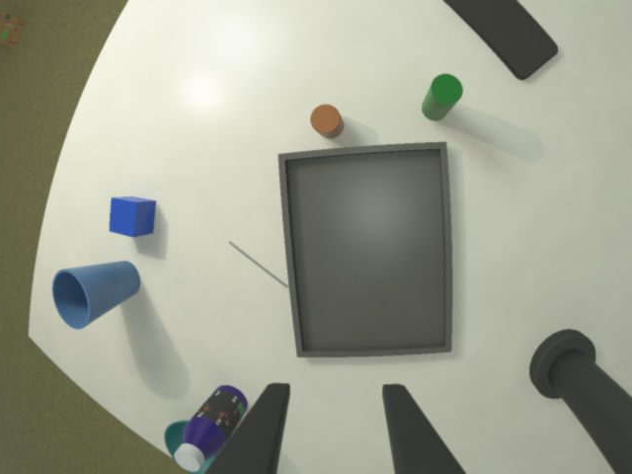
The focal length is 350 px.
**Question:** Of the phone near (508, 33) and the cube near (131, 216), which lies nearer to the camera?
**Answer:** The phone.

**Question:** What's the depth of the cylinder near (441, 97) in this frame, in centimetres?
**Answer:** 26.7 centimetres.

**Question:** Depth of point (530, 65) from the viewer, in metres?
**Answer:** 0.301 metres.

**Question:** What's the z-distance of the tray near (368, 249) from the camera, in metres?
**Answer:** 0.365 metres.

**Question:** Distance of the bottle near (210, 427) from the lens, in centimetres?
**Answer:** 33.8 centimetres.

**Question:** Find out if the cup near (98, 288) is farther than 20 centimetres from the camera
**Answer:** Yes.

